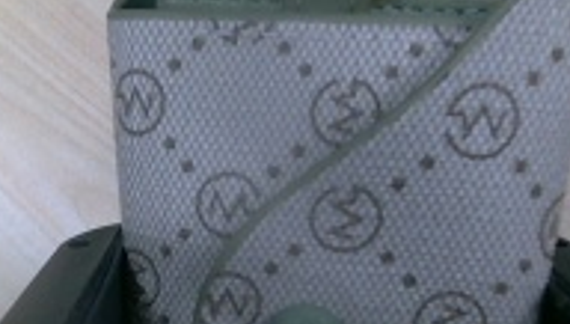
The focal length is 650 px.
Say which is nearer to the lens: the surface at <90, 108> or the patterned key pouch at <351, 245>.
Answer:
The patterned key pouch at <351, 245>.
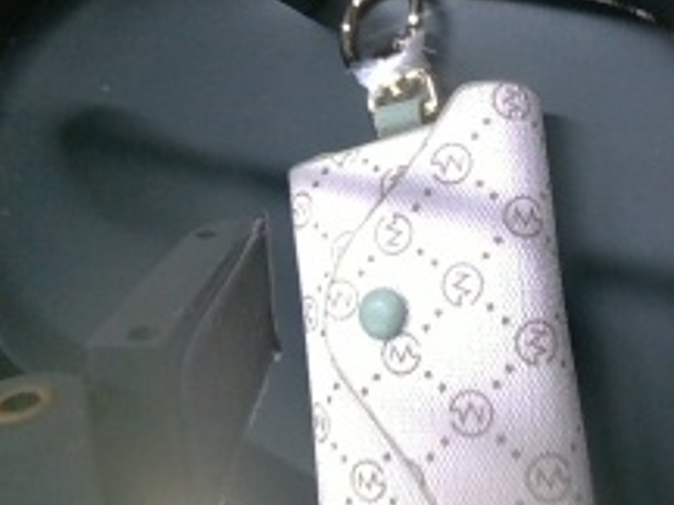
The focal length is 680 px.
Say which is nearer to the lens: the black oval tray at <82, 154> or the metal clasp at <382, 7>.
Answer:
The metal clasp.
